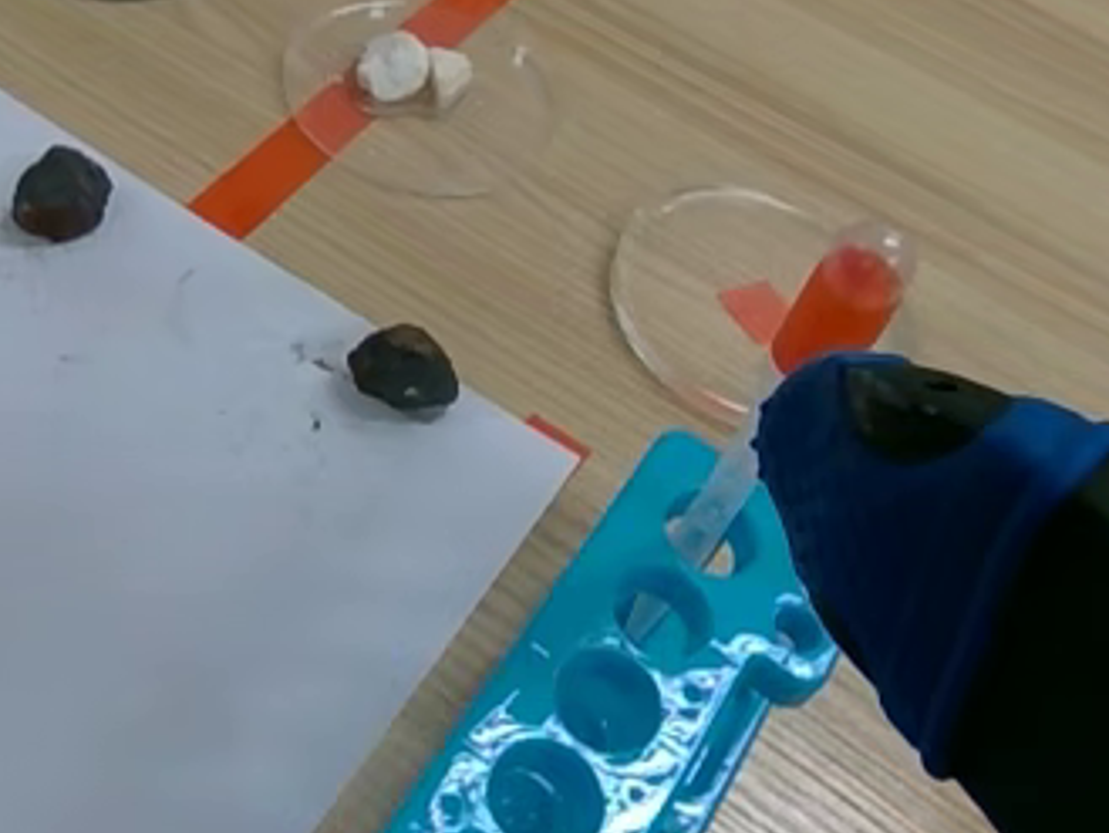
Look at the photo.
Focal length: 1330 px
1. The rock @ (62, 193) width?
2.5 centimetres
